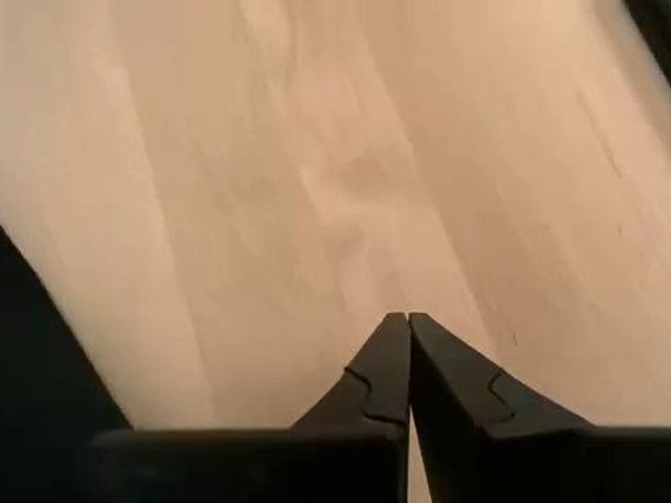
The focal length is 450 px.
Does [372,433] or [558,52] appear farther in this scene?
[558,52]

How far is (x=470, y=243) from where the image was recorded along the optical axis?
0.167 m

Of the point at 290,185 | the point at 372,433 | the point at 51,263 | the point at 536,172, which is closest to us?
the point at 372,433

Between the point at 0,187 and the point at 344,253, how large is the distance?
104 millimetres

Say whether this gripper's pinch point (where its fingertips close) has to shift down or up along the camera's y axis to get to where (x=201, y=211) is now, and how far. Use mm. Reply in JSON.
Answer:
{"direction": "up", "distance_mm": 32}

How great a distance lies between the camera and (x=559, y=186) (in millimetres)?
186

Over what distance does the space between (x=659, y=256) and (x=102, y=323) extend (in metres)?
0.216

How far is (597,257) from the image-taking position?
17.9 cm

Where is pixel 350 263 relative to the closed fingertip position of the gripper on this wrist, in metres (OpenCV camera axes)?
(-0.012, -0.015, 0.046)

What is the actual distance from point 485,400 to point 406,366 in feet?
0.052

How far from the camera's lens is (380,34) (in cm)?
18.8

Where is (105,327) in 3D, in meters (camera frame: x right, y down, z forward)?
(-0.065, 0.022, 0.131)

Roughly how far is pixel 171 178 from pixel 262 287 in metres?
0.046

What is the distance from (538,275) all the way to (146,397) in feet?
0.463

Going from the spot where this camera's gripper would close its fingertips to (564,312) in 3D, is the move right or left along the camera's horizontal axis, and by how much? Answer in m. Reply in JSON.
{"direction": "right", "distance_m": 0.070}

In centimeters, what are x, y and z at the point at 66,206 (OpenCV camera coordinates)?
(-8.0, -1.3, 13.9)

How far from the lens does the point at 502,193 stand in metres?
0.177

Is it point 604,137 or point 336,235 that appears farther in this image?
point 604,137

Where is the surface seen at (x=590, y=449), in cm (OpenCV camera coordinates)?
(2.0, 1.6, 3.4)

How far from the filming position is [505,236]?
17.1 cm

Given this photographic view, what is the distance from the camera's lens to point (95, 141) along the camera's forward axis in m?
0.147

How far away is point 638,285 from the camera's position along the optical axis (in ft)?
0.589

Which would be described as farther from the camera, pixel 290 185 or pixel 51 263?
pixel 290 185

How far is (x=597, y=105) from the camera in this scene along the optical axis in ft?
0.677

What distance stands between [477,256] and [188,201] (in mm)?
104

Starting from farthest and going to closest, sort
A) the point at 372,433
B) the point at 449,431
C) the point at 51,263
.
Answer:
the point at 51,263 > the point at 449,431 > the point at 372,433

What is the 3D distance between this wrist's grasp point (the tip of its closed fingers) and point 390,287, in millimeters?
47
